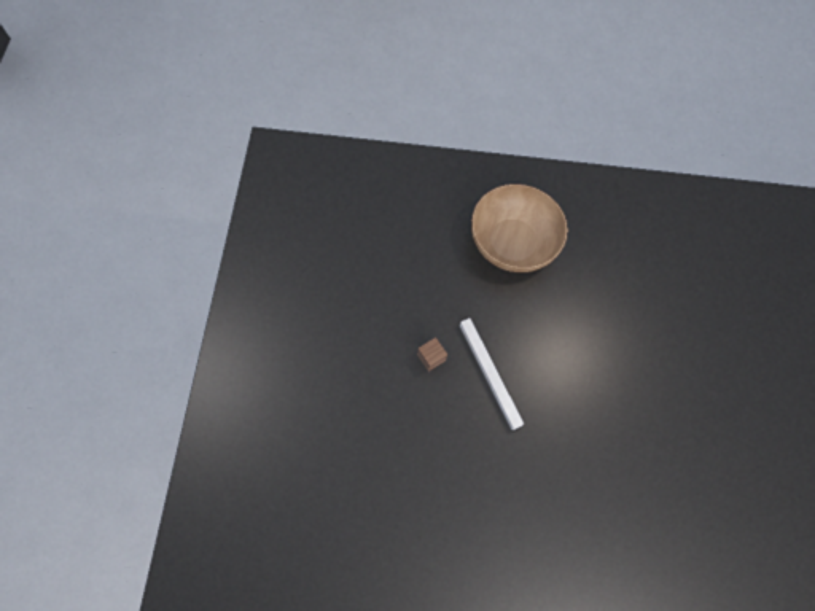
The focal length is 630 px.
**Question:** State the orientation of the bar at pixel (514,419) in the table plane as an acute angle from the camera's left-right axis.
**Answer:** 66 deg.

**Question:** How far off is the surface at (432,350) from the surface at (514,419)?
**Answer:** 15cm.

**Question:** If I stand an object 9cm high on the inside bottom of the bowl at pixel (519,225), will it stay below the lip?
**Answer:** No.

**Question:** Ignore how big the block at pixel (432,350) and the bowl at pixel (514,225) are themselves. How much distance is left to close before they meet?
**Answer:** 15cm.

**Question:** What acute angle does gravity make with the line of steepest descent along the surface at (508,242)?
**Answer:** 90 deg.

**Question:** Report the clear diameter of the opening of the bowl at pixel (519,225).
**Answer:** 14cm.

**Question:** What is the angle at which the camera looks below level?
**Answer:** 68 deg.

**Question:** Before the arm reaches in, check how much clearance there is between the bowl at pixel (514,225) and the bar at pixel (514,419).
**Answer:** 9cm.

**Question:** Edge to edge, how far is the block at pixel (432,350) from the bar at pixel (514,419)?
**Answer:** 4cm.

